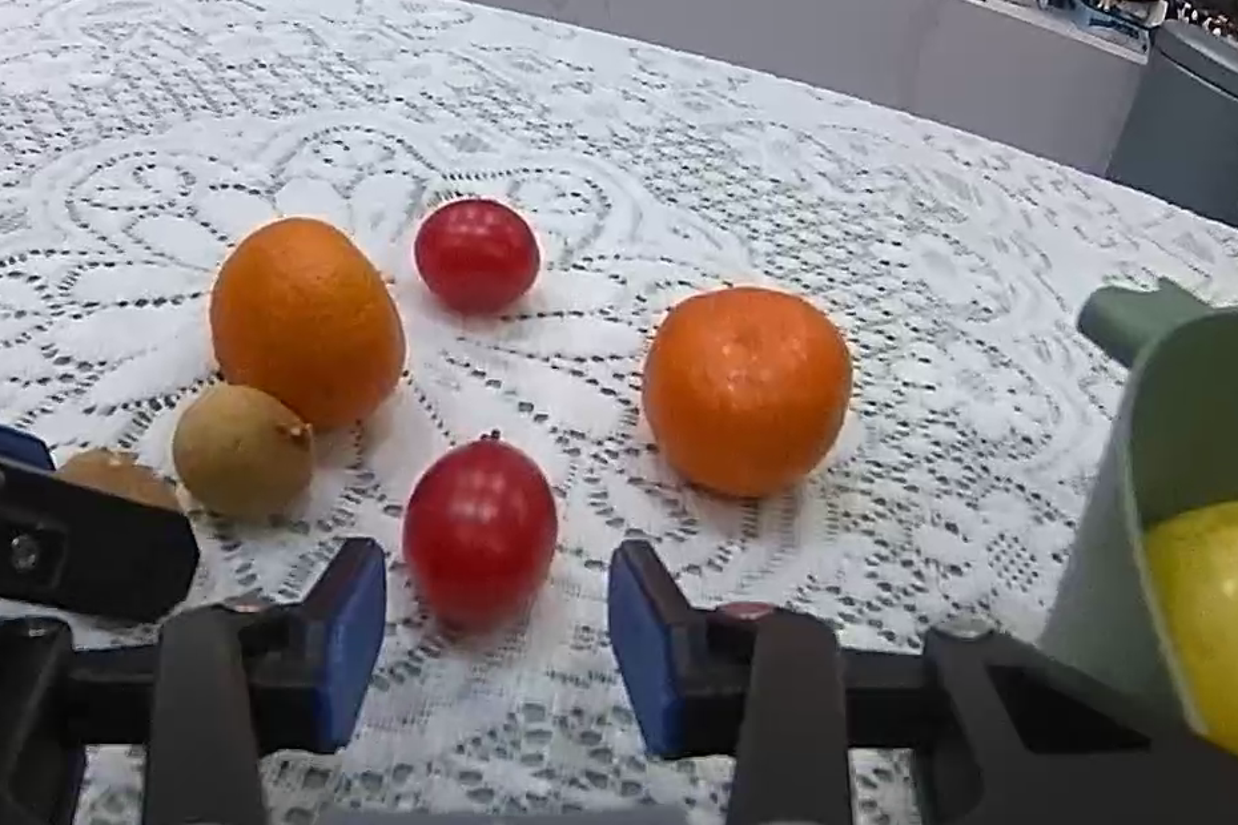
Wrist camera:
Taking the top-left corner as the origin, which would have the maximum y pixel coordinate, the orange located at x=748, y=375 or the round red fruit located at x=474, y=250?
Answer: the orange
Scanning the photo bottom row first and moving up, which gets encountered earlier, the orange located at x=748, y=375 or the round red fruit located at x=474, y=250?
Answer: the orange
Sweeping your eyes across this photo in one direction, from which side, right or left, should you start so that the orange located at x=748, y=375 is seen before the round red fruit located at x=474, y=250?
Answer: right
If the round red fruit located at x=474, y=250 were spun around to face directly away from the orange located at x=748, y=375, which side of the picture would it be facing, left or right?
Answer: left
